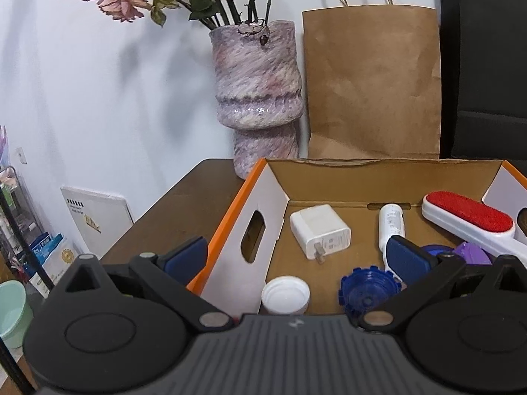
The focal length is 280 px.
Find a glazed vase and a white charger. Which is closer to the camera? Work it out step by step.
Glazed vase: pixel (258, 80), depth: about 35.2 cm
White charger: pixel (320, 232), depth: about 27.6 cm
Comparison: 27.6 < 35.2
Answer: white charger
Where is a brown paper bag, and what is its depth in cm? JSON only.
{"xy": [373, 64], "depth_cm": 36.8}
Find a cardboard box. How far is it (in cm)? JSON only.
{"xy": [277, 188], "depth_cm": 34.9}
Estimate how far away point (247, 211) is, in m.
0.266
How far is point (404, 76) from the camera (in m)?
0.357
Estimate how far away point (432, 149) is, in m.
0.378
